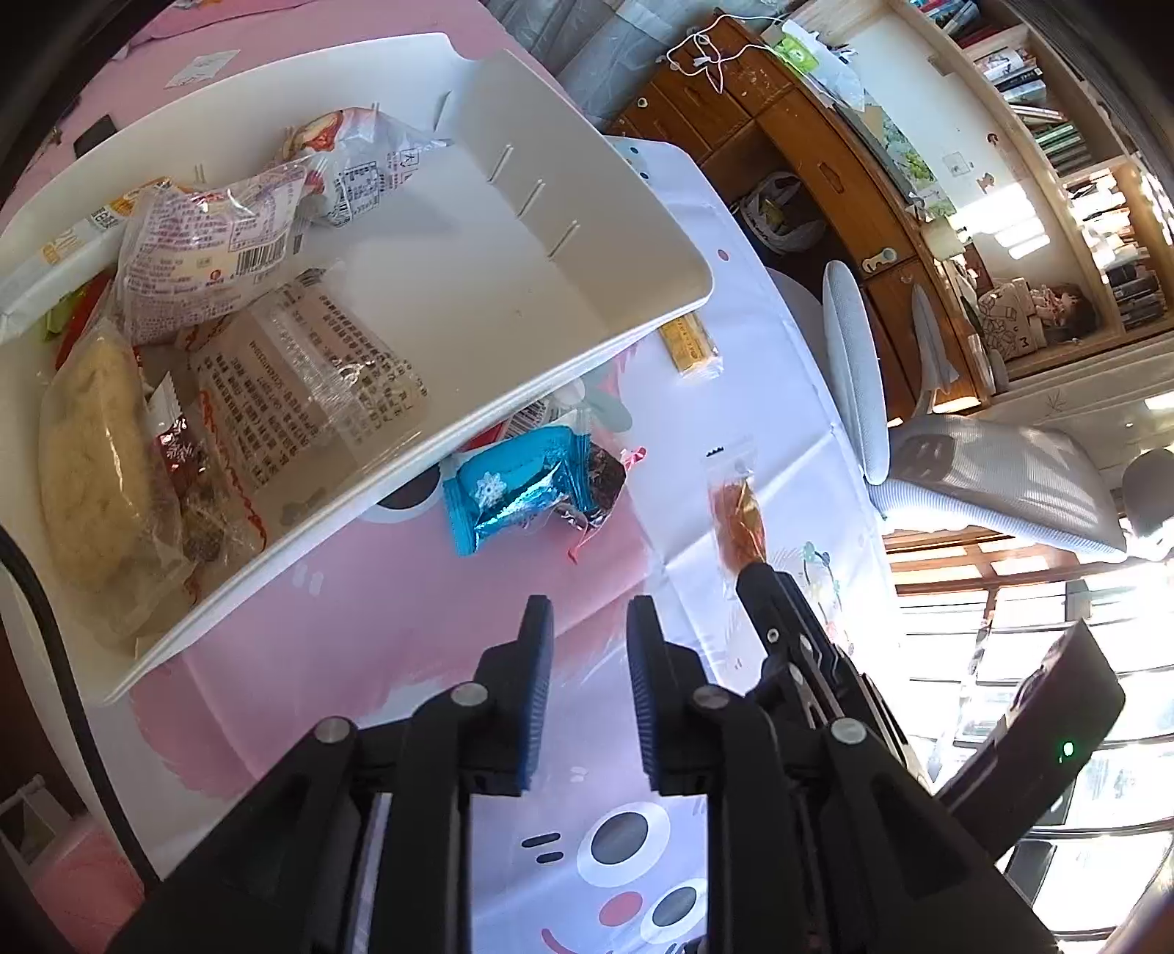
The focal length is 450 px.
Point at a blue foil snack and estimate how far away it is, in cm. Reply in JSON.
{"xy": [523, 475], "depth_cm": 18.7}
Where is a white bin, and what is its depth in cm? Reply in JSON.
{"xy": [523, 256], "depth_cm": 24.9}
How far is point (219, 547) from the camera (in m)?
0.133
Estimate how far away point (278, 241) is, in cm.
13.1
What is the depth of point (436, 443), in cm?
12.2
